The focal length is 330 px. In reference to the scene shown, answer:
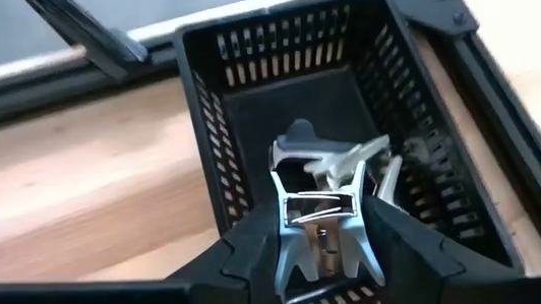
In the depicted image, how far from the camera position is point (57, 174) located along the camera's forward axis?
20.0 centimetres

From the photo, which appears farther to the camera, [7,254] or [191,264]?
[7,254]

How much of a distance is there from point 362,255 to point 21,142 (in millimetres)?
212

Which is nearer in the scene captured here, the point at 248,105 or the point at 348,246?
the point at 348,246

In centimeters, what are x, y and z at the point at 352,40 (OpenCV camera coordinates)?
(5.1, -6.9, 20.0)

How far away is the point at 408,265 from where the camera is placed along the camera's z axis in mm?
71

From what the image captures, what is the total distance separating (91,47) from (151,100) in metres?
0.044

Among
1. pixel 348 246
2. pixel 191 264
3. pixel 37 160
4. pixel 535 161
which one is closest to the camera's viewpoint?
pixel 191 264

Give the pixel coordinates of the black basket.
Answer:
(223, 121)

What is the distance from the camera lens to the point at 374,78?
196 mm

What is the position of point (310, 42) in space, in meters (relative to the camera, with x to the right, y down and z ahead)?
(0.024, -0.066, 0.195)

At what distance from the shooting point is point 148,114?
0.213 metres

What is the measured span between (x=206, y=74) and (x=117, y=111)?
6.9 cm

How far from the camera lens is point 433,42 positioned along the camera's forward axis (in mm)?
216

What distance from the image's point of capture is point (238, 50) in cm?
18.5

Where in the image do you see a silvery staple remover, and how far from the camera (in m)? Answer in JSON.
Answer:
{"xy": [319, 207], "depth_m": 0.097}

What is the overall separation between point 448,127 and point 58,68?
21.8 cm

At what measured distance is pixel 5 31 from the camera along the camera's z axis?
0.736 feet

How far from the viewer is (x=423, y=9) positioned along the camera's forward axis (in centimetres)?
19.9
